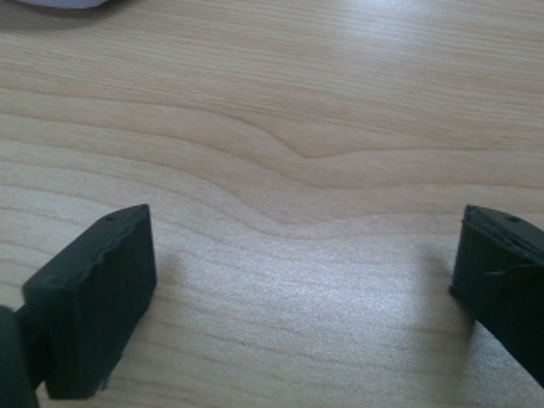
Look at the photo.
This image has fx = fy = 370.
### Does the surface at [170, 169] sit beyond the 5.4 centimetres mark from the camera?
Yes

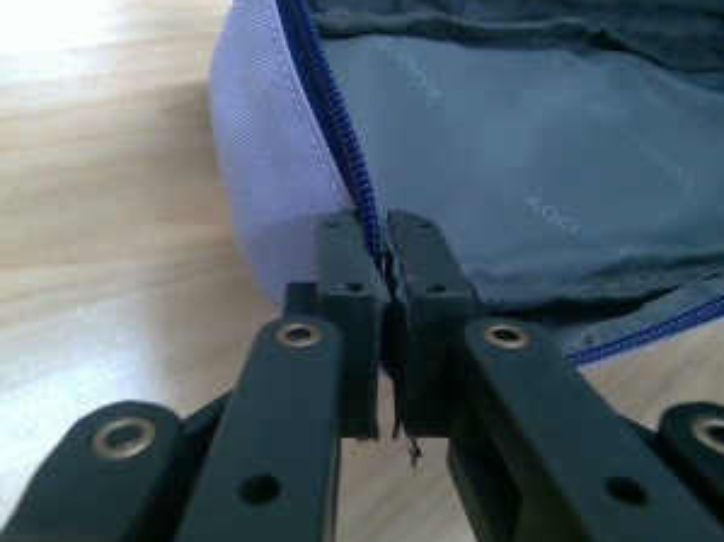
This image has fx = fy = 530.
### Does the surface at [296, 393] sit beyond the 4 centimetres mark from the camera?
Yes

